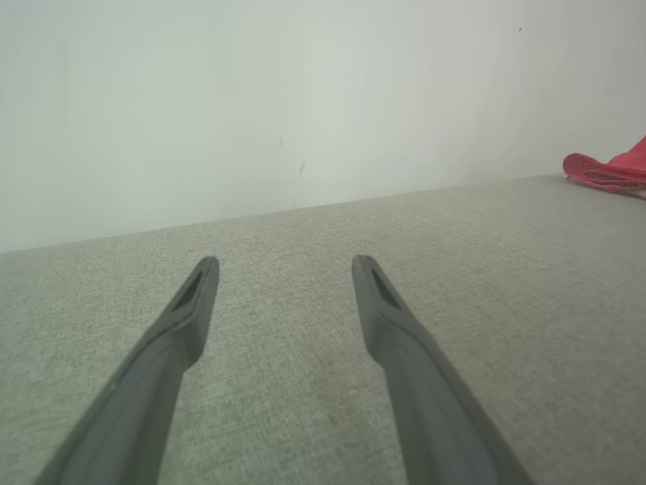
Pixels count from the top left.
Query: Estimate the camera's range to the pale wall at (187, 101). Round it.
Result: about 38 cm
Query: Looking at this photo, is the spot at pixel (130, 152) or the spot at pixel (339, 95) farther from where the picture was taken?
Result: the spot at pixel (339, 95)
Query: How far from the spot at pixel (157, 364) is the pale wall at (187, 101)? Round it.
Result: about 39 cm
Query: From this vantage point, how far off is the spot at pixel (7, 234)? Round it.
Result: about 33 cm
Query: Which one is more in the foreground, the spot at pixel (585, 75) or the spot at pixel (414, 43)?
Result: the spot at pixel (414, 43)
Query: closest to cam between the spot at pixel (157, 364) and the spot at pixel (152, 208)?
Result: the spot at pixel (157, 364)
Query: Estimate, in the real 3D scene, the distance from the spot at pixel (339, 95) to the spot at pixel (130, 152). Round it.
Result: about 29 cm
